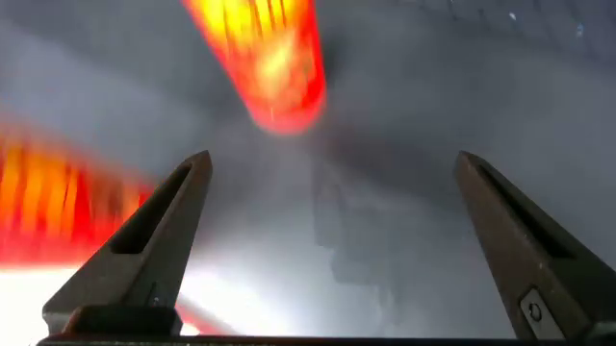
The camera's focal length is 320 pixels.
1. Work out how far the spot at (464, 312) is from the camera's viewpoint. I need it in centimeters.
Estimated at 20.1 centimeters.
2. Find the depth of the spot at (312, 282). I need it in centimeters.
It's roughly 21.5 centimeters from the lens.
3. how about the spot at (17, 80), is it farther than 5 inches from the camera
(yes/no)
yes
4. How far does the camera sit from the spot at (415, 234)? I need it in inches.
I'd say 8.6 inches.
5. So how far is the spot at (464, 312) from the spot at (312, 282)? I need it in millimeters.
approx 100 millimeters
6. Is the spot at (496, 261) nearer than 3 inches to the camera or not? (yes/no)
no
